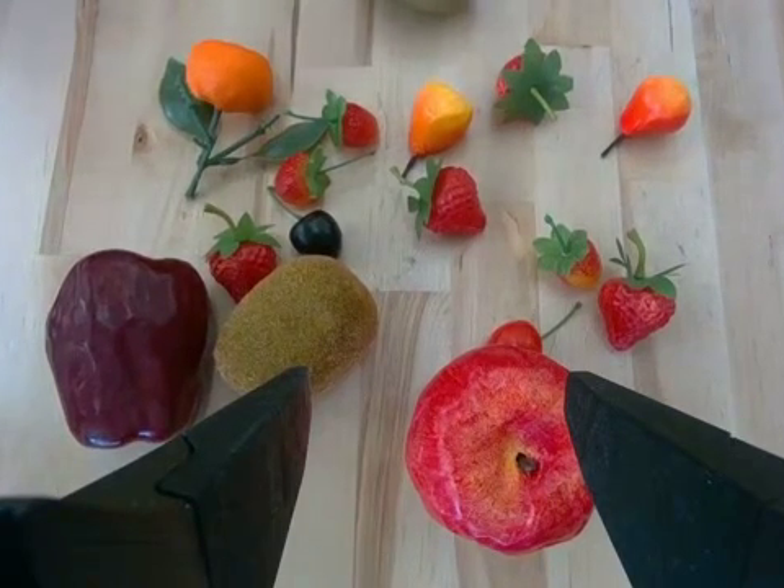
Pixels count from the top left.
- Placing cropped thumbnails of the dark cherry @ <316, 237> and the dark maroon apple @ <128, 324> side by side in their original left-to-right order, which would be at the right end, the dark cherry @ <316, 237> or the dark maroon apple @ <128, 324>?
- the dark cherry
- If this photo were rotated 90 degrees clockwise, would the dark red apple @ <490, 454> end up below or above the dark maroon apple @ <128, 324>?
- below
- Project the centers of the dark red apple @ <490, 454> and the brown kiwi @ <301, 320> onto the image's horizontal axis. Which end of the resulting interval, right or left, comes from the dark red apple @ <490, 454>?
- right
